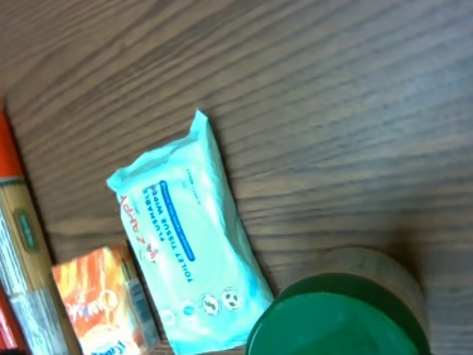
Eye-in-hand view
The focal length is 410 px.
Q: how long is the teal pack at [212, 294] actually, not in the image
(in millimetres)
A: Around 125 mm long.
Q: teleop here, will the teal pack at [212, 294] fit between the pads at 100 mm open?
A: yes
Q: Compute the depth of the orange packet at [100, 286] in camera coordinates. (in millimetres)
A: It's roughly 261 mm from the lens.
